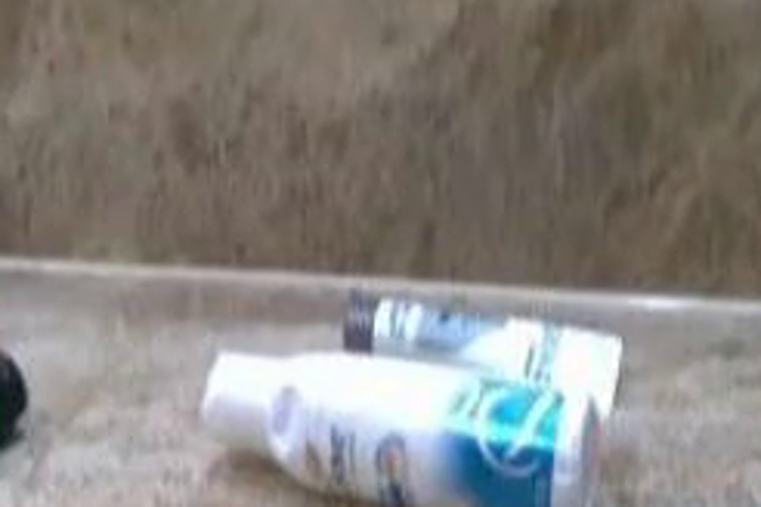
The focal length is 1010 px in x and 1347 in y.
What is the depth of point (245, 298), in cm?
50.3
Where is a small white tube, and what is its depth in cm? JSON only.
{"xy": [400, 434], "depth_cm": 33.1}
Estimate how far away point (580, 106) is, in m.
0.46
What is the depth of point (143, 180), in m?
0.53
